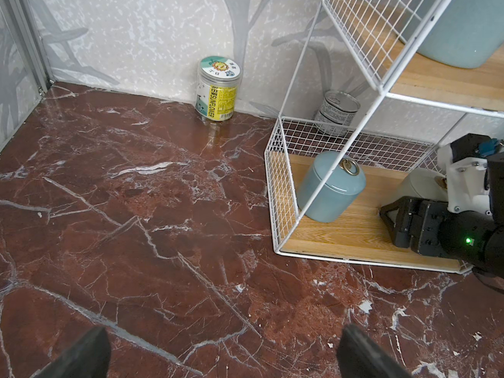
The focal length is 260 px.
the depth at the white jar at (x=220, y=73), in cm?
approx. 46.6 centimetres

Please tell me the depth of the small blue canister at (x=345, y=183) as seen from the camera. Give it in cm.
approx. 34.1 centimetres

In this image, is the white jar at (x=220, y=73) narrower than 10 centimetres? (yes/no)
yes

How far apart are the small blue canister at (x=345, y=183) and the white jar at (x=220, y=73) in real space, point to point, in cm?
approx. 28.2 centimetres

